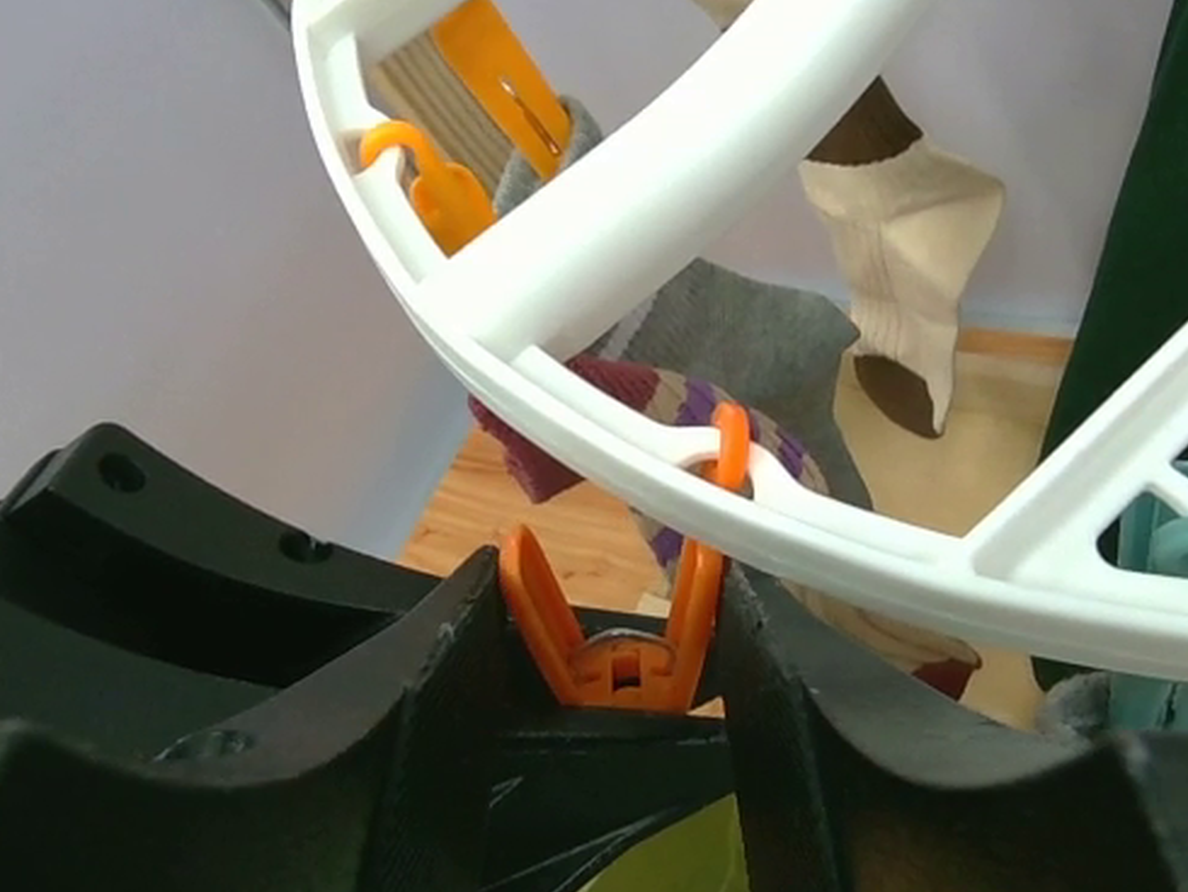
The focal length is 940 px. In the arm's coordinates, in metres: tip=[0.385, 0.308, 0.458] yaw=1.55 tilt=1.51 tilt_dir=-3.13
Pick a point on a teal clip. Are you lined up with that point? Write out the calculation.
Teal clip: at (1157, 541)
Going straight down, the gripper lands at: (647, 617)
Offset right in the picture ≈ 0.075 m
Offset up in the picture ≈ -0.015 m (measured in the arm's xy plane; from this camera angle, the point appears above the landing spot)
Picture right, in the arm's axes = (cos(yaw), sin(yaw)) = (cos(1.55), sin(1.55)) = (0.021, 1.000)
Picture up, in the arm's axes = (-sin(yaw), cos(yaw)) = (-1.000, 0.021)
Move = offset right × picture right + offset up × picture up = 0.075 × (0.021, 1.000) + (-0.015) × (-1.000, 0.021) = (0.017, 0.075) m
Target = tip + move = (0.385, 0.308) + (0.017, 0.075) = (0.402, 0.383) m
Distance to move = √(0.017² + 0.075²) = 0.077 m
Lined up (within 0.02 m)? 0.077 ≥ 0.02, so no
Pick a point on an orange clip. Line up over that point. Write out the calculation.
Orange clip: at (614, 670)
Going straight down, the gripper lands at: (647, 617)
Offset right in the picture ≈ -0.005 m
Offset up in the picture ≈ -0.009 m
Picture right, in the arm's axes = (cos(yaw), sin(yaw)) = (cos(1.55), sin(1.55)) = (0.021, 1.000)
Picture up, in the arm's axes = (-sin(yaw), cos(yaw)) = (-1.000, 0.021)
Move = offset right × picture right + offset up × picture up = -0.005 × (0.021, 1.000) + (-0.009) × (-1.000, 0.021) = (0.009, -0.005) m
Target = tip + move = (0.385, 0.308) + (0.009, -0.005) = (0.394, 0.303) m
Distance to move = √(0.009² + (-0.005)²) = 0.010 m
Already lined up (within 0.02 m)? 0.010 < 0.02, so yes
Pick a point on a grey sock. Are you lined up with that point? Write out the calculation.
Grey sock: at (764, 342)
Going straight down, the gripper lands at: (647, 617)
Offset right in the picture ≈ -0.003 m
Offset up in the picture ≈ 0.163 m
Picture right, in the arm's axes = (cos(yaw), sin(yaw)) = (cos(1.55), sin(1.55)) = (0.021, 1.000)
Picture up, in the arm's axes = (-sin(yaw), cos(yaw)) = (-1.000, 0.021)
Move = offset right × picture right + offset up × picture up = -0.003 × (0.021, 1.000) + 0.163 × (-1.000, 0.021) = (-0.163, 0.000) m
Target = tip + move = (0.385, 0.308) + (-0.163, 0.000) = (0.222, 0.308) m
Distance to move = √((-0.163)² + 0.000²) = 0.163 m
Lined up (within 0.02 m)? 0.163 ≥ 0.02, so no
